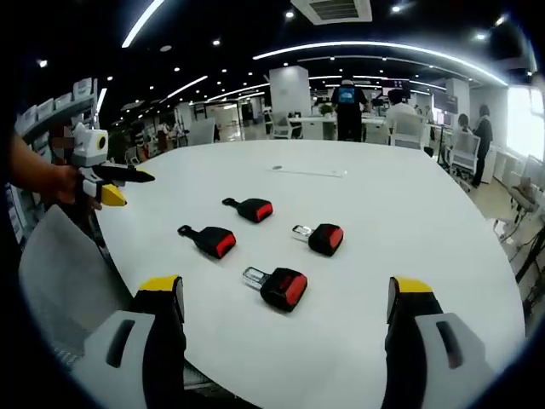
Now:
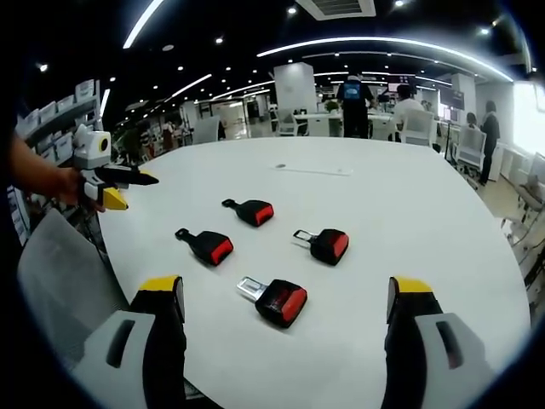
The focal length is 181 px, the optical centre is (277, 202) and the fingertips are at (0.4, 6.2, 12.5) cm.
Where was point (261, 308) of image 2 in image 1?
[265, 294]
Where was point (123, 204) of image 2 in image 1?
[122, 201]
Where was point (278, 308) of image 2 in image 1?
[281, 292]
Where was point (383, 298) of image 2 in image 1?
[383, 297]
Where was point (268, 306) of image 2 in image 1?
[272, 291]
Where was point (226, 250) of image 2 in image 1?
[229, 243]
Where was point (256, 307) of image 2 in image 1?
[261, 294]
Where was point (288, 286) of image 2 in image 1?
[290, 273]
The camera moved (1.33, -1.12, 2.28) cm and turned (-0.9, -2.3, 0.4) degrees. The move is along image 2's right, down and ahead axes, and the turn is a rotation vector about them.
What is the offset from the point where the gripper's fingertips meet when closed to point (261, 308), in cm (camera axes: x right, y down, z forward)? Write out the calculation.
Match in image 1: (265, 294)
Lens distortion: too large to triangulate
Depth ≈ 17.8 cm
Right of the camera ≈ -1.9 cm
Down from the camera ≈ 11.9 cm
Offset = (right, down, depth) − fingertips = (-1.9, 11.9, 17.8) − (0.4, 6.2, 12.5) = (-2.3, 5.7, 5.3) cm
Is that point where the fingertips would close? no
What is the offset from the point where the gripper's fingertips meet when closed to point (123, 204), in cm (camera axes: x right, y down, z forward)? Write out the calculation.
Match in image 1: (122, 201)
Lens distortion: too large to triangulate
Depth ≈ 20.0 cm
Right of the camera ≈ -23.5 cm
Down from the camera ≈ 0.4 cm
Offset = (right, down, depth) − fingertips = (-23.5, 0.4, 20.0) − (0.4, 6.2, 12.5) = (-23.9, -5.8, 7.5) cm
Is that point where the fingertips would close? no
